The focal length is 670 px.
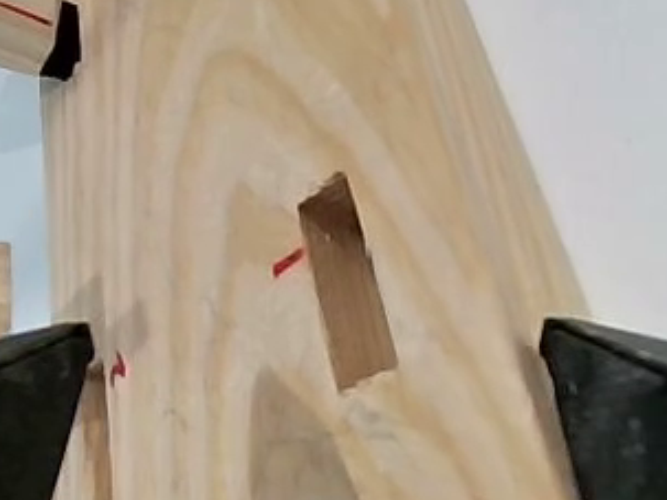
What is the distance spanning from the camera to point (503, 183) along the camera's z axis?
111 millimetres

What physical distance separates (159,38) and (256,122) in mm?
57

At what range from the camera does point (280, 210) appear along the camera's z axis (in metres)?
0.129

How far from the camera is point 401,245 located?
10.8cm

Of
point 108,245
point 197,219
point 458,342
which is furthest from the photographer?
point 108,245

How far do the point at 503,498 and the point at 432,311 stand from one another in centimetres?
2.9

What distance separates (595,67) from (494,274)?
0.042 m

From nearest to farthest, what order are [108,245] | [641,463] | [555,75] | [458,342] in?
1. [641,463]
2. [458,342]
3. [555,75]
4. [108,245]

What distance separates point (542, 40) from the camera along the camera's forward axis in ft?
0.405

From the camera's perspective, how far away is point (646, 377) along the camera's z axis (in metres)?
0.072

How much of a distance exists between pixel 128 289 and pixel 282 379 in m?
0.063

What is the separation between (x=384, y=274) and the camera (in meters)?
0.110

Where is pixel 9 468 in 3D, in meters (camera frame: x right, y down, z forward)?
(-0.038, 0.025, 0.075)

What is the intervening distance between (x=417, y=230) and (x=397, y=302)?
12mm

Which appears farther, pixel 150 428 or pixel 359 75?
pixel 150 428

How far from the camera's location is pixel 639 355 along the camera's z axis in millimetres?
75

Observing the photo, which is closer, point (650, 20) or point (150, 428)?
point (650, 20)

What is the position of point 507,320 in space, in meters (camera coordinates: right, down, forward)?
(0.025, 0.010, 0.096)

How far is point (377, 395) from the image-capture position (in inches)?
4.11

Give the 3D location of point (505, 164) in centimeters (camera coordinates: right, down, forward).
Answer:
(2.9, -1.4, 11.5)

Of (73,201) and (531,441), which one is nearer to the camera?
(531,441)

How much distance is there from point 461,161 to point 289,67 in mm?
45

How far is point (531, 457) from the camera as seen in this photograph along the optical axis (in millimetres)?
87
